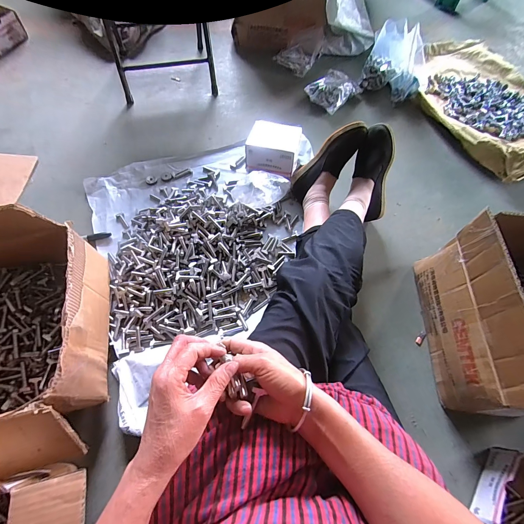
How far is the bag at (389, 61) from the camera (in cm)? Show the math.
Edge pixels: (393, 20), (393, 102)
Physical span ≈ 29.5 cm
Span in the image = 102 - 20 = 82 px
Focal length ≈ 280 px
Distance from the camera = focal length · physical span / span in the image = 280 · 29.5 / 82 = 100.7 cm
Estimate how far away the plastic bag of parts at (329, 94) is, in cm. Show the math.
Edge pixels: (313, 103), (348, 76)
Physical span ≈ 16.3 cm
Span in the image = √((348 - 313)² + (103 - 76)²) = 44 px
Distance from the camera = focal length · physical span / span in the image = 280 · 16.3 / 44 = 103.7 cm
